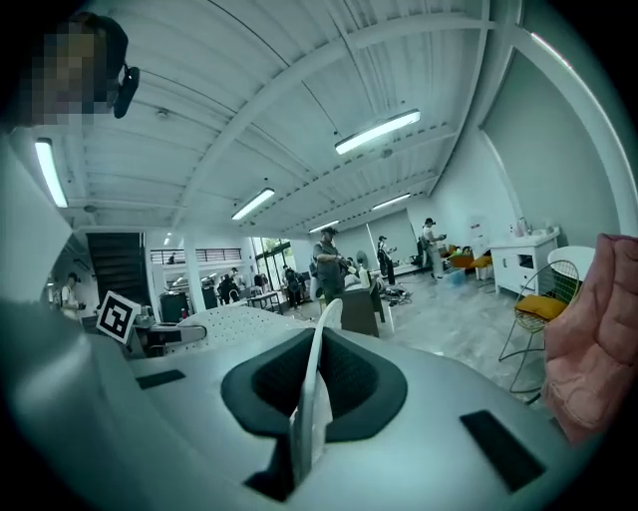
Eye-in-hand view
Question: What is the range offset of pixel column 281, row 245 behind pixel column 188, row 255? In feet, please.
Answer: 8.0 feet

Question: Give me the range from the camera to pixel column 382, row 191. In feet, please.
Answer: 13.6 feet

Question: Please determine how far apart pixel column 188, row 255 and pixel column 186, row 227 are. In feet, please.
Answer: 2.4 feet

